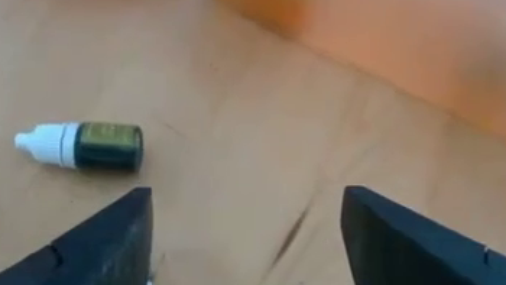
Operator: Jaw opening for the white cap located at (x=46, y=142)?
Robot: 0.6 inches
